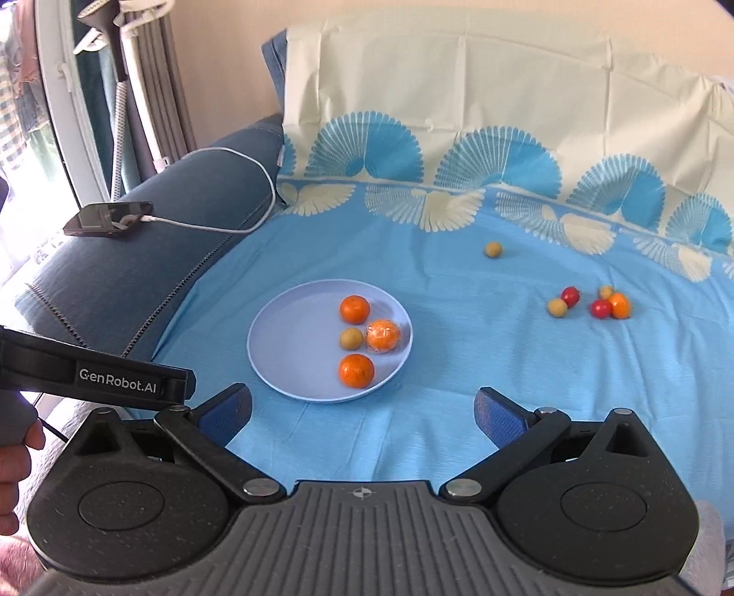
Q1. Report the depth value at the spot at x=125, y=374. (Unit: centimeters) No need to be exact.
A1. 12 cm

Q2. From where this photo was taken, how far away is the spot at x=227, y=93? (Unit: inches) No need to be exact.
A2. 34 in

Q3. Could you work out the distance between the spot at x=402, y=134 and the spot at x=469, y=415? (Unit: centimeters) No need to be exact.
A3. 58 cm

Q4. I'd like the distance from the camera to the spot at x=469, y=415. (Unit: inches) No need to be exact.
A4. 13 in

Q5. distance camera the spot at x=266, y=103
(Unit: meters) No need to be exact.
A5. 0.87 m

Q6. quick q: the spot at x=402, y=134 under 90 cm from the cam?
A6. yes

